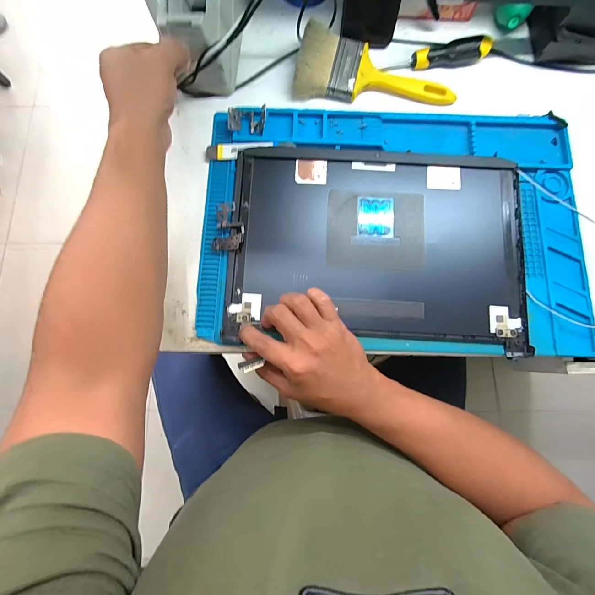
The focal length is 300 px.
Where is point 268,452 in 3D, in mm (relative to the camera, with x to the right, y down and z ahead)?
(-31, 169, 328)

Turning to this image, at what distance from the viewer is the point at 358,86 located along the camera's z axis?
41.5cm

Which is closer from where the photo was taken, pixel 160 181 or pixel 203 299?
pixel 160 181

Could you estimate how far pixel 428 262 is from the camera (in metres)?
0.372

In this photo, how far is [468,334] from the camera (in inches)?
14.15

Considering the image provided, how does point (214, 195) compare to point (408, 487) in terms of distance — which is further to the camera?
point (214, 195)

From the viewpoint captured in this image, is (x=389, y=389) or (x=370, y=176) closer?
(x=389, y=389)

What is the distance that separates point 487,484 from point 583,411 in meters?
1.191

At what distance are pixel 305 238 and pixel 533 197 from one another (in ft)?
1.007

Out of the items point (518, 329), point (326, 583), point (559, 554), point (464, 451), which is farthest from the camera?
point (518, 329)

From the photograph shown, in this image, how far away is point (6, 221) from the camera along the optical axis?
1.190 meters

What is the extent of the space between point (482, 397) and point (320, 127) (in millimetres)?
1077

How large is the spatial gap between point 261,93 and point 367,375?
0.408 meters

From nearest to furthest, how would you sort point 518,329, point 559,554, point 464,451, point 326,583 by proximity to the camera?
point 326,583 → point 559,554 → point 464,451 → point 518,329

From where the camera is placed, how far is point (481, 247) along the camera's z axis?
0.375 m

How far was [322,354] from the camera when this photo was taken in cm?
30.3

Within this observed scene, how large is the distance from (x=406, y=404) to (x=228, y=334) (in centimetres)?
21.5

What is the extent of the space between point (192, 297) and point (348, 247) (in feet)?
0.665

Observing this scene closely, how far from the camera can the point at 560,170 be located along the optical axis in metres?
0.403

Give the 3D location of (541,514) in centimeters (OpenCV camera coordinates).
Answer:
(22.5, 20.0, 27.8)

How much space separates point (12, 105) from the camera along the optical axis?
1256 millimetres

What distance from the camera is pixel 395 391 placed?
328 mm

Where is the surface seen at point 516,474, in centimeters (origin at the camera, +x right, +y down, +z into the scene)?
(21.9, 17.7, 30.1)
